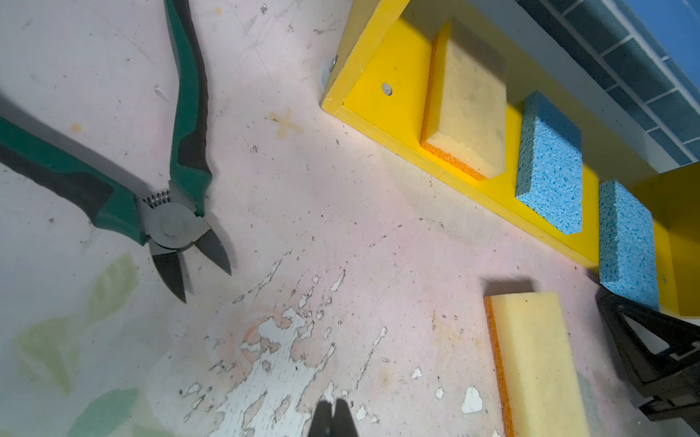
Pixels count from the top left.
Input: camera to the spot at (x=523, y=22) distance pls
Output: The camera is 40.5 cm from the spot at (x=523, y=22).
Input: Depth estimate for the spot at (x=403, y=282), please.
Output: Approximately 20.8 cm.
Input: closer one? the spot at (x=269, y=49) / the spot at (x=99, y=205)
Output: the spot at (x=99, y=205)
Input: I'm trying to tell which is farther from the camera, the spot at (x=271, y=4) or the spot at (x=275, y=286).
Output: It would be the spot at (x=271, y=4).
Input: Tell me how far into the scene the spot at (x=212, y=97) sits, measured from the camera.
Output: Somewhere near 17.8 cm.
